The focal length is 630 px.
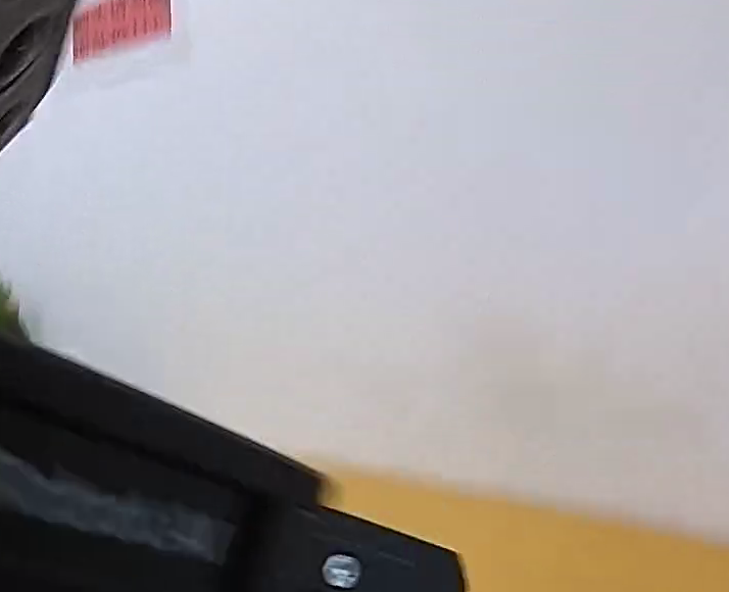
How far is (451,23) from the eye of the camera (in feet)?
2.650

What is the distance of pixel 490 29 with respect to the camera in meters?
0.793

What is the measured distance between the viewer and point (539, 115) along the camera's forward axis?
2.566 feet

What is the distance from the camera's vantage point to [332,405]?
902mm

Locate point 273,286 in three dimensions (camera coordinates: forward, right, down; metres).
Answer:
(0.921, -0.133, -0.014)

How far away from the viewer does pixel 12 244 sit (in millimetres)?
1095

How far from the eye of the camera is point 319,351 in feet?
2.960

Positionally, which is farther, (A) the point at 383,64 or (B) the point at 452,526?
(A) the point at 383,64

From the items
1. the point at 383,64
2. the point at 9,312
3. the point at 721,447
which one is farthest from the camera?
the point at 9,312

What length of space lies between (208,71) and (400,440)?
0.628m

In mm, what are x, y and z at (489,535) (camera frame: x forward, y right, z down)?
(709, 161, 274)

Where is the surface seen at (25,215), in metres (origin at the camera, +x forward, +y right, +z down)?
(1.079, -0.629, -0.186)

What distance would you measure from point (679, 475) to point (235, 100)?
31.79 inches

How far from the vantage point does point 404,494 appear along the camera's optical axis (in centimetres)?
82.3

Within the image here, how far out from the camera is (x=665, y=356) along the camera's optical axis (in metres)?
0.744

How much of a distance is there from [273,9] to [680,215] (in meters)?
0.623

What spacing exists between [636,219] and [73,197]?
902 millimetres

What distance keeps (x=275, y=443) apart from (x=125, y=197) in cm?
48.0

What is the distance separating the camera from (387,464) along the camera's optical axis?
2.873 feet

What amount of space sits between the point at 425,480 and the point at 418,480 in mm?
11

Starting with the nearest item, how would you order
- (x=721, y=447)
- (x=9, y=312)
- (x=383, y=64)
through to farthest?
(x=721, y=447)
(x=383, y=64)
(x=9, y=312)

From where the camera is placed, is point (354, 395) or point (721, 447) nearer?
point (721, 447)
